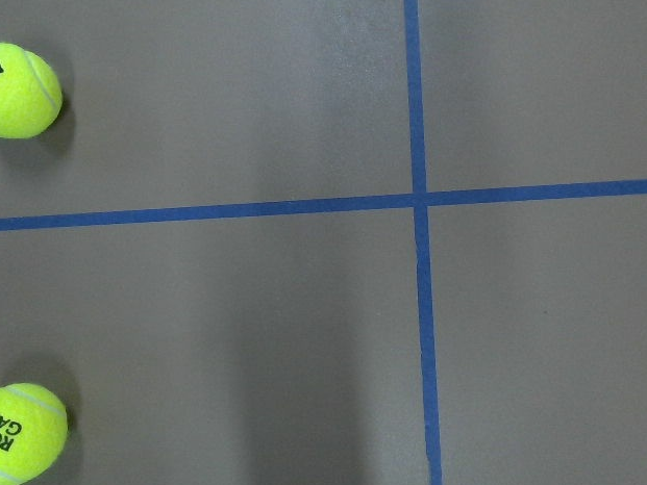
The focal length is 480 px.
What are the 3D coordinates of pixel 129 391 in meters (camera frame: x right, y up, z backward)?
(-0.149, -0.115, -0.370)

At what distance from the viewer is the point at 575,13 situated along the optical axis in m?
0.343

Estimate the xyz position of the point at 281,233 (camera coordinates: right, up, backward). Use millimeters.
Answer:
(-31, 7, -361)

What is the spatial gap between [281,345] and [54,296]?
0.611ft

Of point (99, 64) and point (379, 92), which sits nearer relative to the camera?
point (379, 92)

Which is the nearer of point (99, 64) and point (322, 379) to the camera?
point (322, 379)

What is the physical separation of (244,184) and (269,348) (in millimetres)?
125

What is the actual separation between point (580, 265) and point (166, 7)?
1.211 feet

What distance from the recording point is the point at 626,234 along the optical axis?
332mm

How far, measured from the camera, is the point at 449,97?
351mm

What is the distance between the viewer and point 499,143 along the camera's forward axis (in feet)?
1.133

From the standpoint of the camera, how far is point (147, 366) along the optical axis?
1.210 feet

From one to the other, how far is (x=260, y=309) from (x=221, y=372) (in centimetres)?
5.6

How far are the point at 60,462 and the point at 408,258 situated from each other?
0.312 meters

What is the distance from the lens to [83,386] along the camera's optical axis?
374 millimetres

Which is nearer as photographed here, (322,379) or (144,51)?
(322,379)

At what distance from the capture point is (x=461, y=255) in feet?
1.133

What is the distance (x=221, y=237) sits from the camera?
36.6 cm

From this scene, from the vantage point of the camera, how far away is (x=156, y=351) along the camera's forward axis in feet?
1.209

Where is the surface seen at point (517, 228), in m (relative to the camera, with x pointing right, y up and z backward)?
(0.138, 0.010, -0.341)

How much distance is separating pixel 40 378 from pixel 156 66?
264 mm
